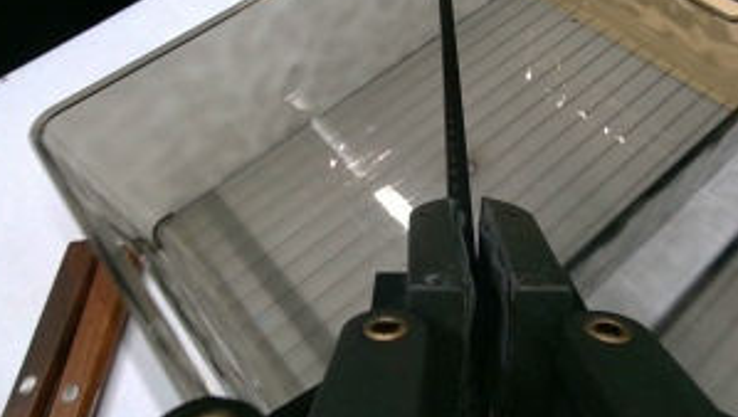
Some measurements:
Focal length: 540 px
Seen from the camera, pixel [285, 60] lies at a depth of 0.234m.
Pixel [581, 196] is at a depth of 0.225m.
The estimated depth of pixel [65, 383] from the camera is 0.210m.
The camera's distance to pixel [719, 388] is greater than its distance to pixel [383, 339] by 0.114m.
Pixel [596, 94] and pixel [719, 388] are 0.139m apart.
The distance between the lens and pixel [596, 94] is 0.250m.
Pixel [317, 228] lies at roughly 0.236m from the camera.
